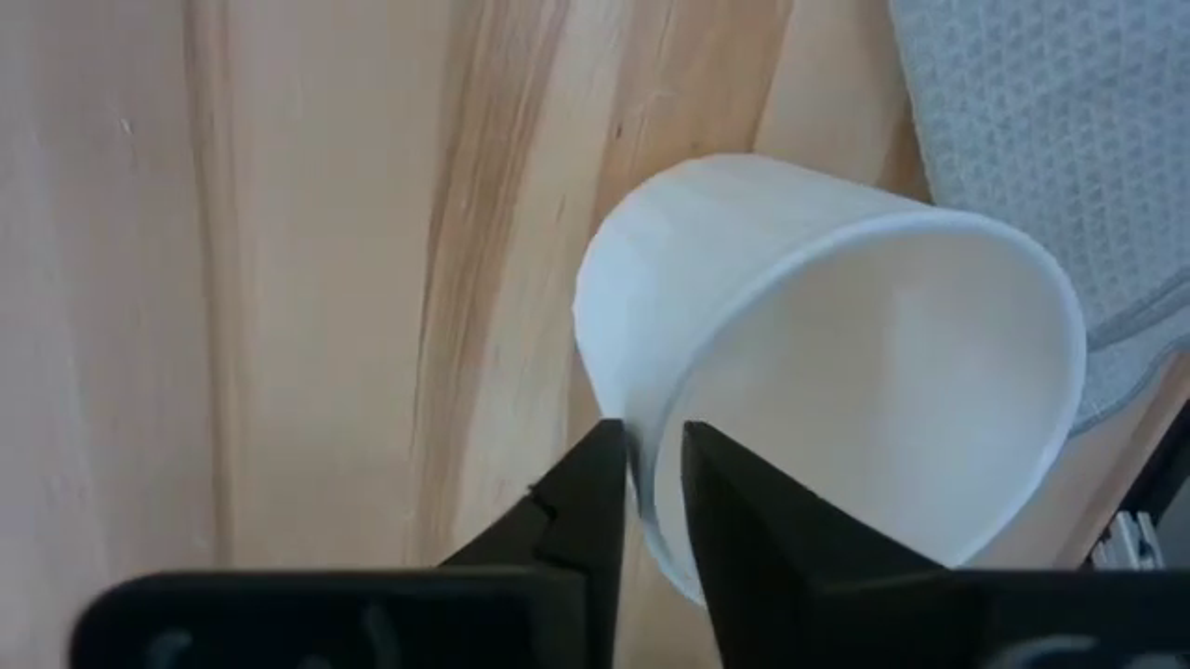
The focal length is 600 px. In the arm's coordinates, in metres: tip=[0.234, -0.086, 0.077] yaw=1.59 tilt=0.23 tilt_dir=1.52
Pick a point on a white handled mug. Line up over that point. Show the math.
White handled mug: at (841, 318)
Spot straight below the gripper: (575, 313)
Offset right in the picture ≈ 0.065 m
Offset up in the picture ≈ 0.005 m
Picture right, in the arm's axes = (cos(yaw), sin(yaw)) = (cos(1.59), sin(1.59)) = (-0.019, 1.000)
Picture up, in the arm's axes = (-sin(yaw), cos(yaw)) = (-1.000, -0.019)
Move = offset right * picture right + offset up * picture up = 0.065 * (-0.019, 1.000) + 0.005 * (-1.000, -0.019) = (-0.006, 0.065) m
New position = tip + move = (0.234, -0.086) + (-0.006, 0.065) = (0.228, -0.021) m
Distance to move = sqrt((-0.006)^2 + 0.065^2) = 0.065 m
Lined up to begin with (within 0.02 m)? 0.065 >= 0.02, so no
